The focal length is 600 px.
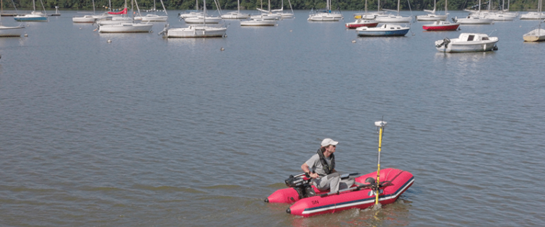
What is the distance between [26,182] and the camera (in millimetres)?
17448

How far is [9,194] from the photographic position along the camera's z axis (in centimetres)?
1640

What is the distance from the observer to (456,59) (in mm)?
53324

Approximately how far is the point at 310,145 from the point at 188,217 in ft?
26.6

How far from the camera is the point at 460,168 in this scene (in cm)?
1912

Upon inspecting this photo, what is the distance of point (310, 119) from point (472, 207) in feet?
37.9

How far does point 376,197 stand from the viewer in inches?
608

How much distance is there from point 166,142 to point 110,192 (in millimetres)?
5771

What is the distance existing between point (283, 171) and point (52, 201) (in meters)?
6.74

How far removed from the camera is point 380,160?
2000 centimetres

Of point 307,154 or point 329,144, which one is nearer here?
point 329,144

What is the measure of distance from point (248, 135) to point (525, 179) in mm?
10245

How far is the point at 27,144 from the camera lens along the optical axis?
21.8 m

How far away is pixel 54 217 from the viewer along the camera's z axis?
48.4ft

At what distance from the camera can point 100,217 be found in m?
14.7

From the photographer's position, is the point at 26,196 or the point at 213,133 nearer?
the point at 26,196

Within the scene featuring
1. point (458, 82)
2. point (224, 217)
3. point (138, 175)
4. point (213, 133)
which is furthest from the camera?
point (458, 82)

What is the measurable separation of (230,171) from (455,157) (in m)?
7.76

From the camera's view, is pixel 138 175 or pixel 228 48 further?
pixel 228 48

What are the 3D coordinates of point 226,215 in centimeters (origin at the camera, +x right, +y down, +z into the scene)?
(-115, 255, 1506)

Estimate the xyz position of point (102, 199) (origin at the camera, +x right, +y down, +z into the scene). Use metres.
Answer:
(-4.52, 2.30, 16.02)

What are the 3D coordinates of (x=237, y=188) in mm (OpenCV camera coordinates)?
(-975, 2124, 16980)

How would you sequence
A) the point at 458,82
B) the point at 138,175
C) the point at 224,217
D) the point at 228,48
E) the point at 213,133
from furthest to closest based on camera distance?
1. the point at 228,48
2. the point at 458,82
3. the point at 213,133
4. the point at 138,175
5. the point at 224,217
